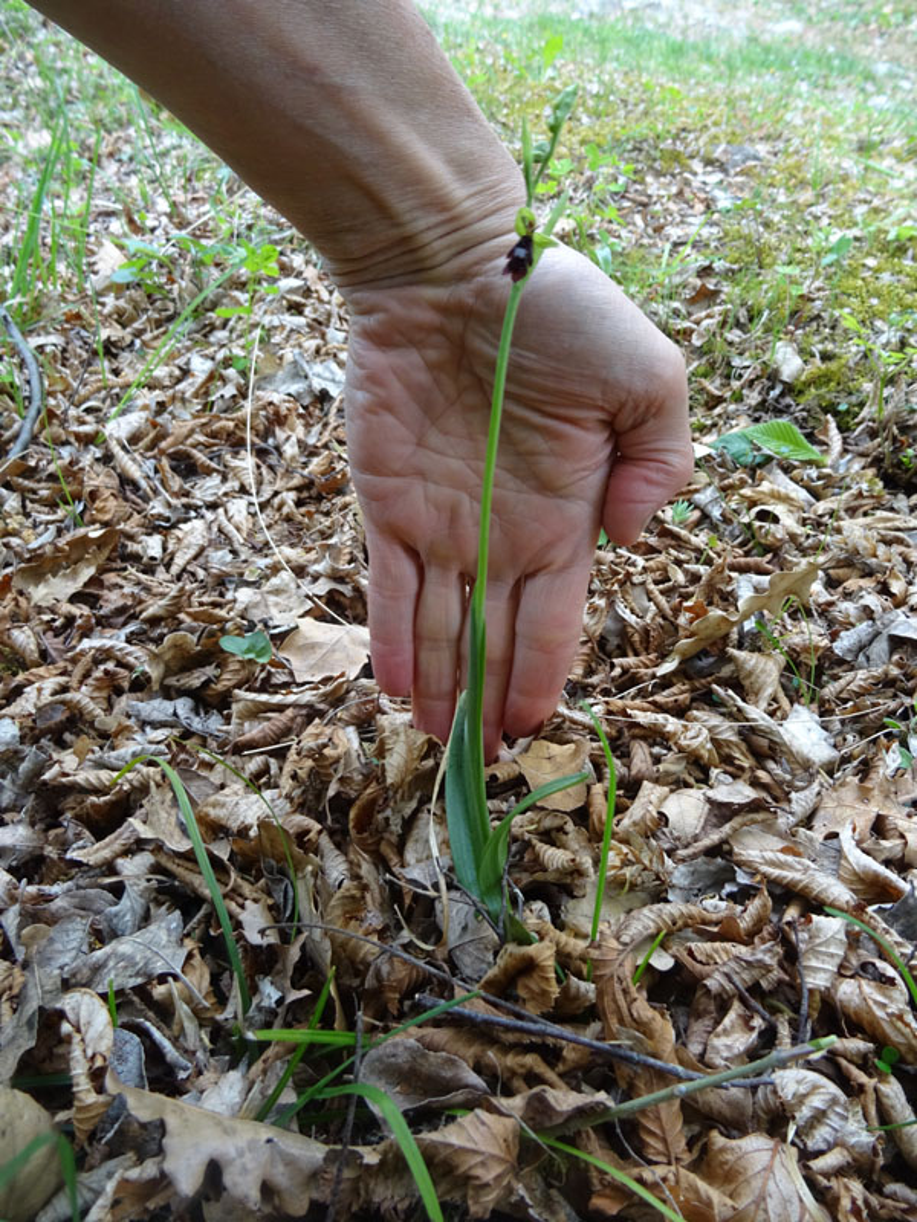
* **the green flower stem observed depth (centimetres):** 27.3
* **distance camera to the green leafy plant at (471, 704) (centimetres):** 29.1
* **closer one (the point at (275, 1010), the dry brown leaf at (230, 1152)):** dry brown leaf at (230, 1152)
